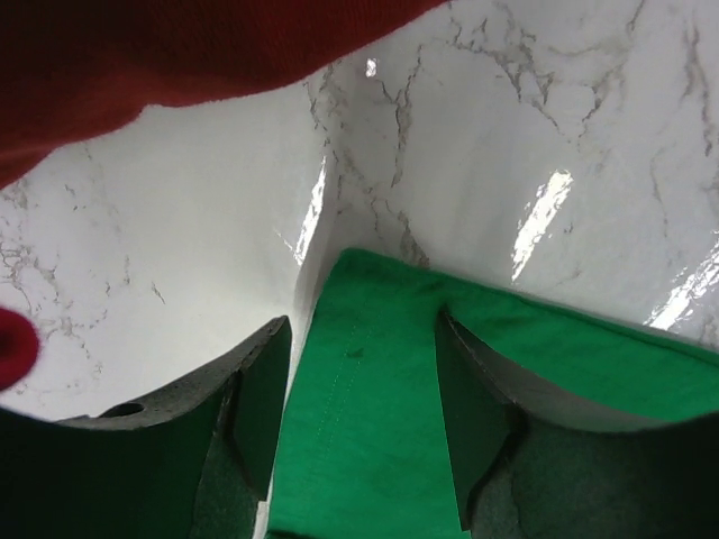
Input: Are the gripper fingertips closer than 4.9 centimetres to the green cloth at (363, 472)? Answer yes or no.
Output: No.
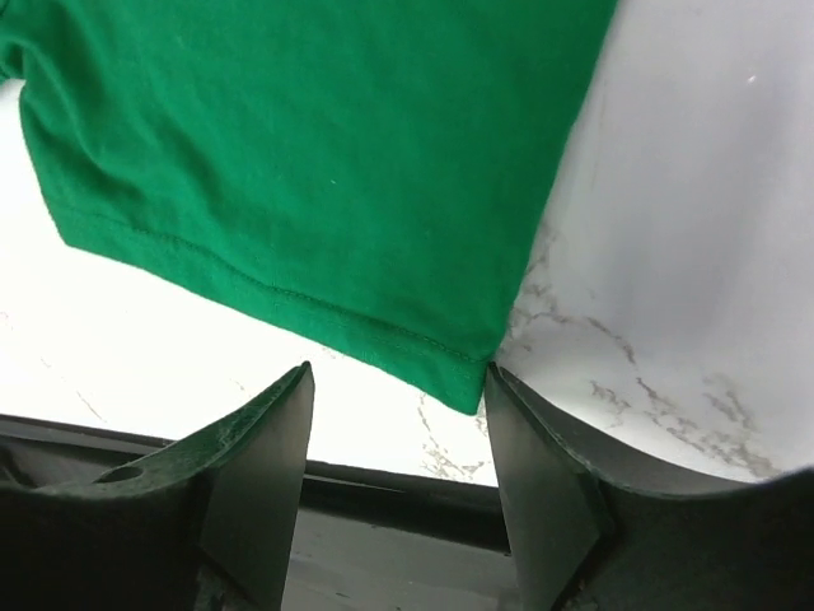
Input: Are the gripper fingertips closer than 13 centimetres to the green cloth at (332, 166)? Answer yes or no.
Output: Yes.
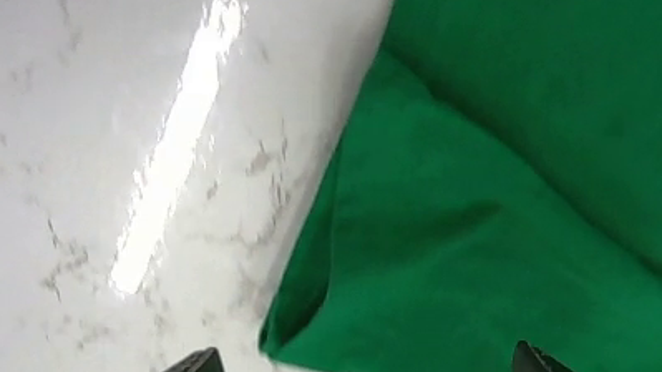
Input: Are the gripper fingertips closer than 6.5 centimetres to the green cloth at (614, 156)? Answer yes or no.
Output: No.
